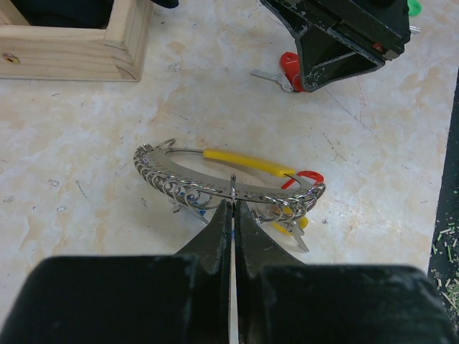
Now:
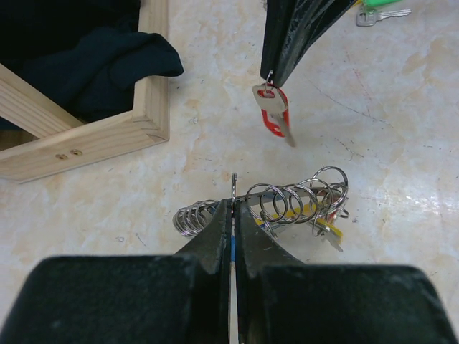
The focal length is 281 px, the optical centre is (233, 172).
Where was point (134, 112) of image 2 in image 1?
[108, 33]
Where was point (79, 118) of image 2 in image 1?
[24, 15]
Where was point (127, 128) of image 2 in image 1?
[93, 50]
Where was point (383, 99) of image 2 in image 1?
[376, 109]
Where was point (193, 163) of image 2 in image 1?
[164, 116]
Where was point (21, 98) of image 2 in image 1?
out of view
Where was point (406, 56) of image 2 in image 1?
[406, 73]
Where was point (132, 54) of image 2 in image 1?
out of view
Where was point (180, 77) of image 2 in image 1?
[170, 11]
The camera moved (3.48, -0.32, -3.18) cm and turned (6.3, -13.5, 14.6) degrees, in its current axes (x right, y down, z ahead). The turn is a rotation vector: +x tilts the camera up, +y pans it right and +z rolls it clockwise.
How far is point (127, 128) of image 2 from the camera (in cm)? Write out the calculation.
Match in image 1: (93, 50)
Lens distortion: small
Corrected for the turn = (93, 50) rotated by (-6.3, 13.5, -14.6) degrees = (152, 120)
Shift in x = 152 - 127 = 25 px
Pixels from centre = 152 - 233 = -81 px
Depth = (focal length * move right - pixels from centre * move ahead) / shift = (281 * 3.48 - (-81) * (-3.18)) / 25 = (977.88 - 257.58) / 25 = 720.3 / 25 = 28.8 cm
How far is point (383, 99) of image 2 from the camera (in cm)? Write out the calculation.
Match in image 1: (376, 109)
Lens distortion: small
Corrected for the turn = (376, 109) rotated by (-6.3, 13.5, -14.6) degrees = (445, 86)
Shift in x = 445 - 383 = 62 px
Pixels from centre = 445 - 233 = 212 px
Depth = (focal length * move right - pixels from centre * move ahead) / shift = (281 * 3.48 - 212 * (-3.18)) / 62 = (977.88 - (-674.16)) / 62 = 1652.04 / 62 = 26.6 cm
